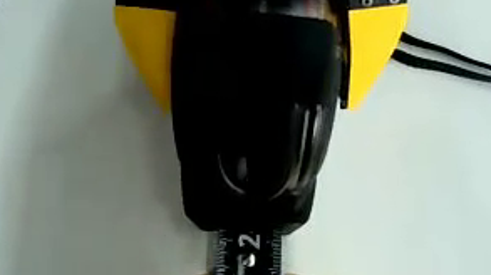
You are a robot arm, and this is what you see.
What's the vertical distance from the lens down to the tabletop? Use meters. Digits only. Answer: 0.138
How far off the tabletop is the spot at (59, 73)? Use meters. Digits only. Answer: 0.000
